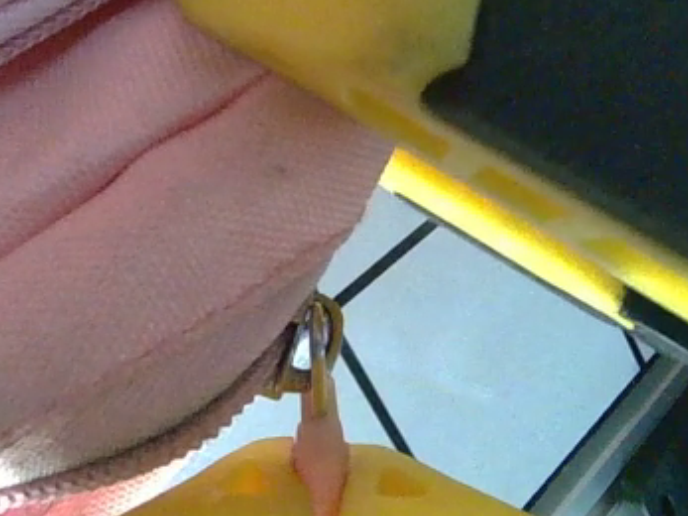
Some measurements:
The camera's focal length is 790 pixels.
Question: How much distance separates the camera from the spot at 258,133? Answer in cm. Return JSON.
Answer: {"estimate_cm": 7.7}

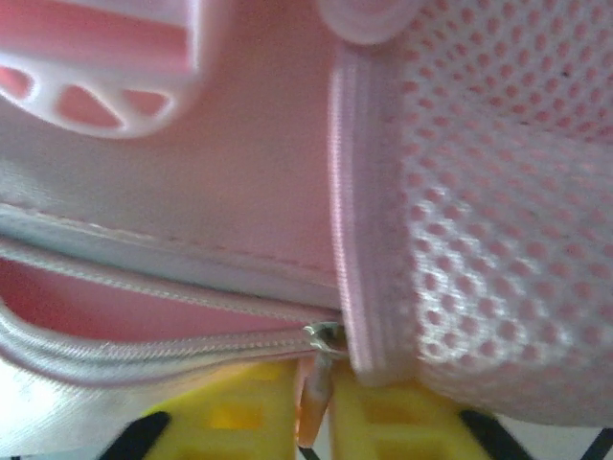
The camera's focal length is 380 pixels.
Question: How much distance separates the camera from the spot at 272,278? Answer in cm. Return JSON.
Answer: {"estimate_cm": 7.3}

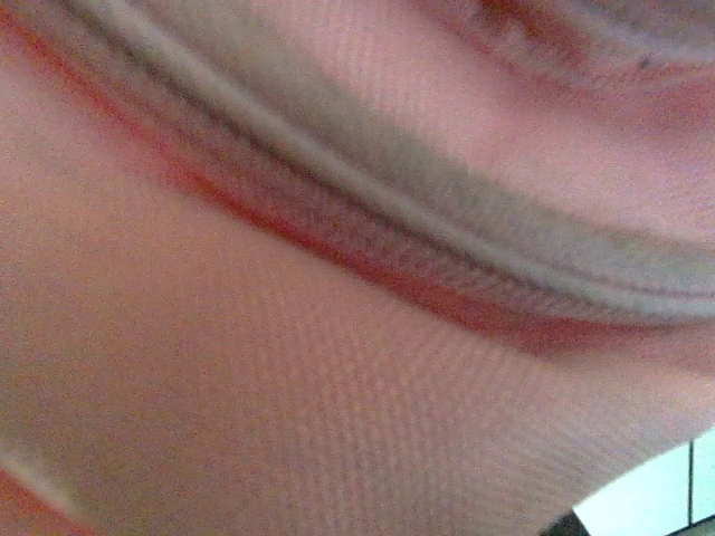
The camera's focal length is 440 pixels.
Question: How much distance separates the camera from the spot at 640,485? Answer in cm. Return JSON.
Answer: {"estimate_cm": 23.9}

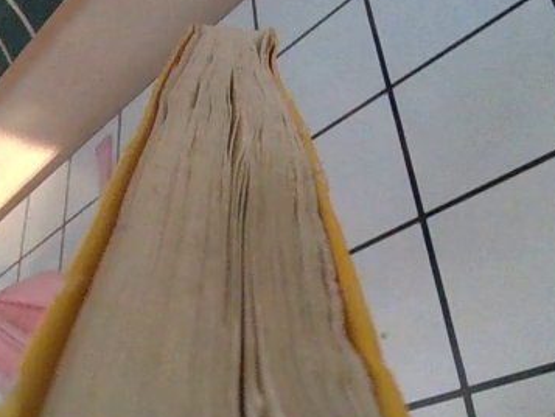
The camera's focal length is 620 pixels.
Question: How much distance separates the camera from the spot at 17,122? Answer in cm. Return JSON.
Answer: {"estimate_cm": 70.4}

